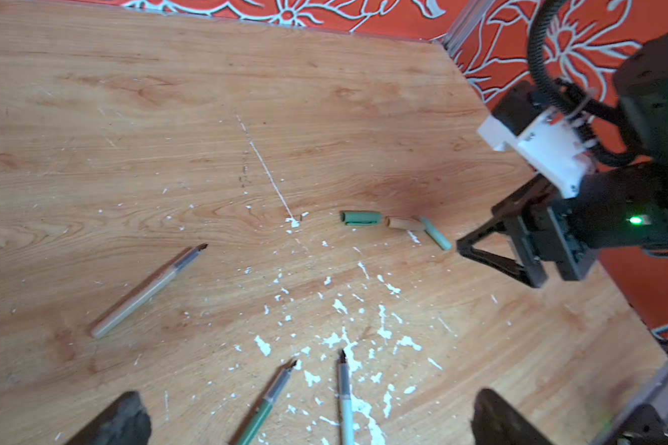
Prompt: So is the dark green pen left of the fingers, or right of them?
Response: left

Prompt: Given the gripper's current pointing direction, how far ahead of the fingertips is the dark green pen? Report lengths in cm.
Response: 14.8

